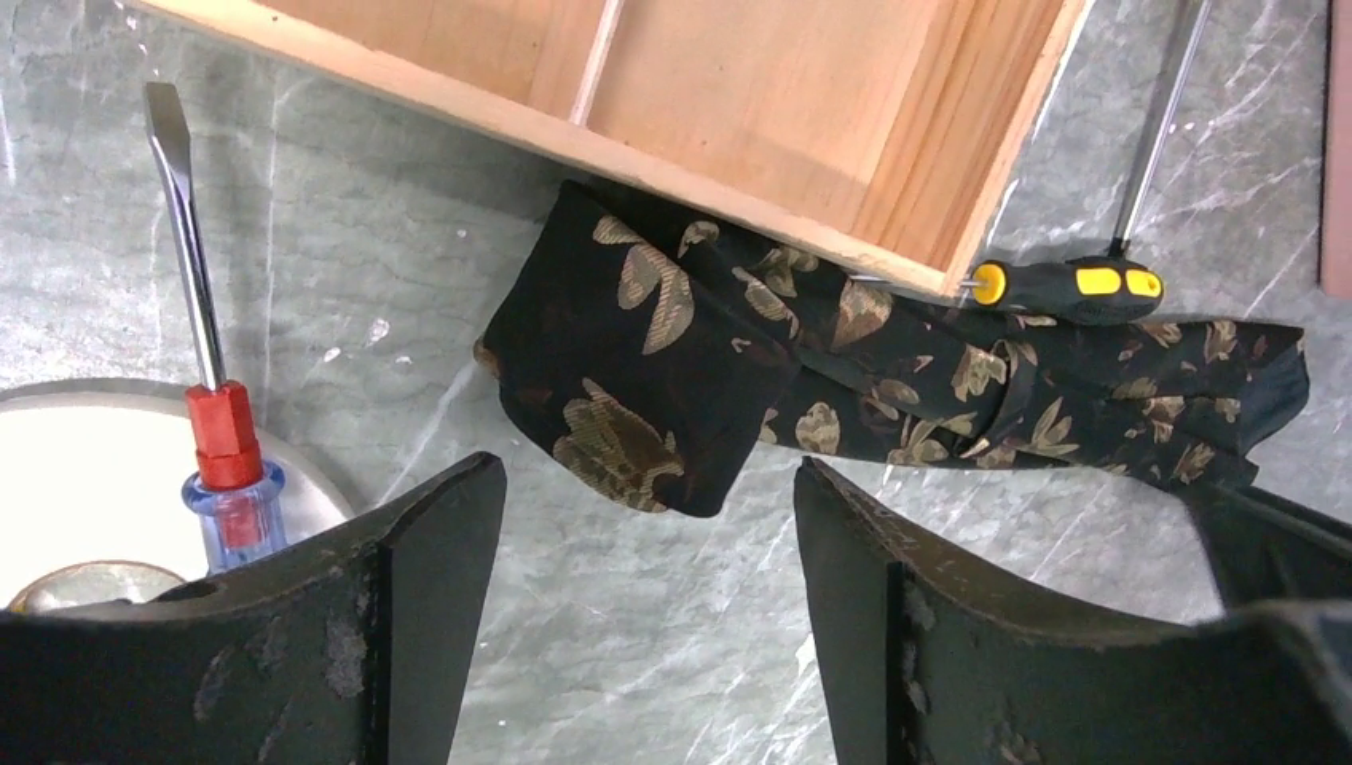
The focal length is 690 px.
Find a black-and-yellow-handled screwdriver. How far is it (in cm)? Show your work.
Location: (1086, 290)
Endpoints: (1062, 262), (1062, 317)
Size in pixels = 317 − 262 = 55 px
True size ≈ 2.0 cm
Depth = focal length × true size ÷ size in pixels = 690 × 2.0 ÷ 55 = 25.1 cm
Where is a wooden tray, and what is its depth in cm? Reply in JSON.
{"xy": [823, 118], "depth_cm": 20.4}
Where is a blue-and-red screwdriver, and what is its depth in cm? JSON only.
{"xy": [231, 490], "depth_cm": 15.2}
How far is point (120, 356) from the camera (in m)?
0.158
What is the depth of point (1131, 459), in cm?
30.8
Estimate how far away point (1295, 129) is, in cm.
29.8
